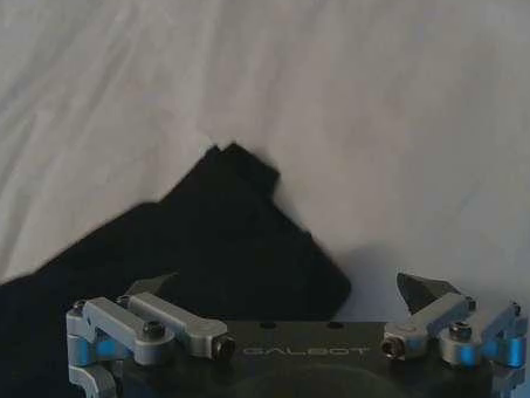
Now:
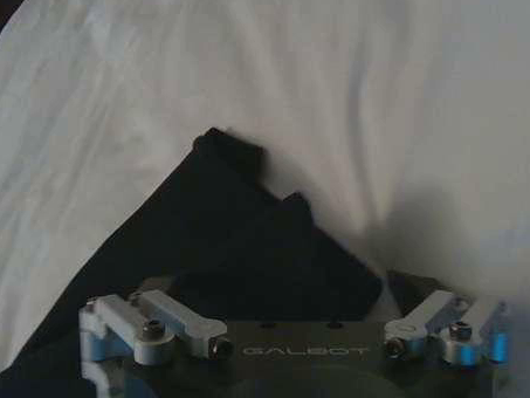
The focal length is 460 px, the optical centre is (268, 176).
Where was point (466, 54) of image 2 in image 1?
[461, 87]
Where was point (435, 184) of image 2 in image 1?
[420, 175]
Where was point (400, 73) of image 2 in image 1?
[410, 87]
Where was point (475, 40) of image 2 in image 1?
[470, 78]
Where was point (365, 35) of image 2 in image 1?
[387, 50]
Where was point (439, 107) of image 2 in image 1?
[433, 120]
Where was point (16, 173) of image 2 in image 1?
[26, 84]
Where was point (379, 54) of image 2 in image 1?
[396, 68]
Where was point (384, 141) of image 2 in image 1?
[387, 135]
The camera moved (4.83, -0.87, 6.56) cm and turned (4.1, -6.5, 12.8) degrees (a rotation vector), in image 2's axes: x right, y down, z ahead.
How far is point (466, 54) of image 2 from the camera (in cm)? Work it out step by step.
Same point in image 1: (461, 87)
Lens distortion: small
With the camera's turn undone = (461, 87) rotated by (-4.1, 6.5, -12.8) degrees = (499, 69)
Parallax in x = 499 - 466 = 33 px
Pixels from centre = 499 - 268 = 231 px
Depth = (focal length · move right - pixels from centre · move ahead) / parallax = (460 · 4.83 - 231 · 6.56) / 33 = (2221.8 - 1515.36) / 33 = 706.44 / 33 = 21.4 cm
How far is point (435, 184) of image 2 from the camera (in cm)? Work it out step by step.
Same point in image 1: (420, 175)
Lens distortion: small
With the camera's turn undone = (420, 175) rotated by (-4.1, 6.5, -12.8) degrees = (479, 167)
Parallax in x = 479 - 435 = 44 px
Pixels from centre = 479 - 268 = 211 px
Depth = (focal length · move right - pixels from centre · move ahead) / parallax = (460 · 4.83 - 211 · 6.56) / 44 = (2221.8 - 1384.16) / 44 = 837.64 / 44 = 19.0 cm
